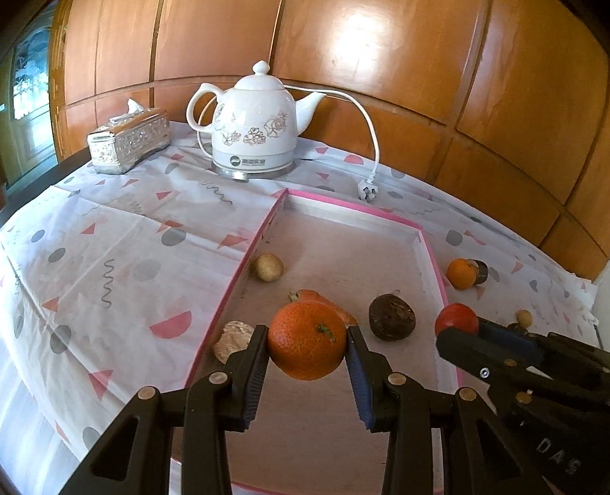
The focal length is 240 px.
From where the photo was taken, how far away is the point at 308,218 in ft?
1.004

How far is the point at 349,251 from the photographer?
27.2 centimetres

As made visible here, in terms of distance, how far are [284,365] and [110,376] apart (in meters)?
0.146

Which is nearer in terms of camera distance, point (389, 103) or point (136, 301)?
point (136, 301)

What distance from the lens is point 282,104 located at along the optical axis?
329 mm

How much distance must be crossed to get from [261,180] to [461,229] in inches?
14.18

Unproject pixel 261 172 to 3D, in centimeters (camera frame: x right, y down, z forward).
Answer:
(-7.1, -12.2, 38.0)

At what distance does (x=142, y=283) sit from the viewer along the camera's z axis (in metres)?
0.194

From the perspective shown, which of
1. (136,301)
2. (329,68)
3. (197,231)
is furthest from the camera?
(329,68)

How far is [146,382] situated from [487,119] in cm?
63.4

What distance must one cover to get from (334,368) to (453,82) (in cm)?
51.6

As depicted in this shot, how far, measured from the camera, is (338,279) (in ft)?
0.775

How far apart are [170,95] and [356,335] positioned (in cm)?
71.6

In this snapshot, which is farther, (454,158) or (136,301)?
(454,158)

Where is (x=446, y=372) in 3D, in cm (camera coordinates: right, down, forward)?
(11.9, 10.1, 15.9)

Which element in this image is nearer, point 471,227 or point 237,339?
point 237,339

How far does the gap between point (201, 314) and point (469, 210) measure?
53.3 centimetres

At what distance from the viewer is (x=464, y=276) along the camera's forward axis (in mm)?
254

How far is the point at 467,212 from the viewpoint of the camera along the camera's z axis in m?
0.445

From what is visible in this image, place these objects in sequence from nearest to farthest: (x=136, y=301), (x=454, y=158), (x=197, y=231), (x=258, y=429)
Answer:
(x=258, y=429), (x=136, y=301), (x=197, y=231), (x=454, y=158)

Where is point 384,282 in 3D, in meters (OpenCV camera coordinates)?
(0.083, 0.036, 0.243)

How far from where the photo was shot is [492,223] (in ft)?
1.420

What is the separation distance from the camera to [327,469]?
105 millimetres
